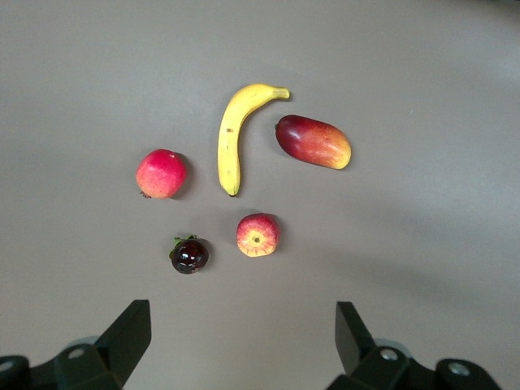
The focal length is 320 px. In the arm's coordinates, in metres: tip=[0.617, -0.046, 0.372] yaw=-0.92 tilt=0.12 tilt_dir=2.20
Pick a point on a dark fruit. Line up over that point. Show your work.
Dark fruit: pixel (188, 256)
Where the gripper would land: (282, 215)
Offset right in the image ≈ -0.152 m
Offset up in the image ≈ -0.059 m
Image right, in the arm's axes = (cos(yaw), sin(yaw)) = (cos(-0.92), sin(-0.92)) = (0.606, -0.796)
Image up, in the arm's axes = (-sin(yaw), cos(yaw)) = (0.796, 0.606)
Move = offset right × image right + offset up × image up = -0.152 × (0.606, -0.796) + (-0.059) × (0.796, 0.606) = (-0.139, 0.085) m
Goal = tip + move = (0.617, -0.046) + (-0.139, 0.085) = (0.478, 0.039) m
Distance to move = √((-0.139)² + 0.085²) = 0.163 m
Lined up before the move (within 0.02 m)? 0.163 ≥ 0.02, so no
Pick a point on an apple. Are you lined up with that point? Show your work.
Apple: pixel (257, 229)
Where the gripper would land: (282, 215)
Offset right in the image ≈ -0.035 m
Offset up in the image ≈ -0.012 m
Image right, in the arm's axes = (cos(yaw), sin(yaw)) = (cos(-0.92), sin(-0.92)) = (0.606, -0.796)
Image up, in the arm's axes = (-sin(yaw), cos(yaw)) = (0.796, 0.606)
Move = offset right × image right + offset up × image up = -0.035 × (0.606, -0.796) + (-0.012) × (0.796, 0.606) = (-0.031, 0.021) m
Goal = tip + move = (0.617, -0.046) + (-0.031, 0.021) = (0.586, -0.025) m
Distance to move = √((-0.031)² + 0.021²) = 0.037 m
Lined up (within 0.02 m)? 0.037 ≥ 0.02, so no
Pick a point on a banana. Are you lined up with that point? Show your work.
Banana: pixel (253, 95)
Where the gripper would land: (282, 215)
Offset right in the image ≈ -0.039 m
Offset up in the image ≈ 0.193 m
Image right, in the arm's axes = (cos(yaw), sin(yaw)) = (cos(-0.92), sin(-0.92)) = (0.606, -0.796)
Image up, in the arm's axes = (-sin(yaw), cos(yaw)) = (0.796, 0.606)
Move = offset right × image right + offset up × image up = -0.039 × (0.606, -0.796) + 0.193 × (0.796, 0.606) = (0.130, 0.148) m
Goal = tip + move = (0.617, -0.046) + (0.130, 0.148) = (0.747, 0.102) m
Distance to move = √(0.130² + 0.148²) = 0.197 m
Lined up (within 0.02 m)? 0.197 ≥ 0.02, so no
